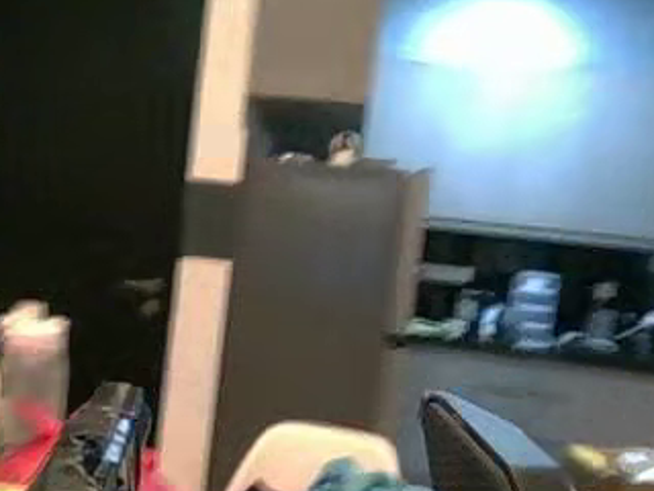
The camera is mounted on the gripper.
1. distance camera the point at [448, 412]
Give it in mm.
103 mm.
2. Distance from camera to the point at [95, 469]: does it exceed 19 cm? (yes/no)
No.
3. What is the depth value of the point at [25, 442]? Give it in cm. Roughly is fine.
76 cm.
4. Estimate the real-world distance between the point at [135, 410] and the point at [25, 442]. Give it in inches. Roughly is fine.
29 in.
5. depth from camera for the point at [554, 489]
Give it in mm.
82 mm.
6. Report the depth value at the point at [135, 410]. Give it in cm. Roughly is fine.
9 cm.
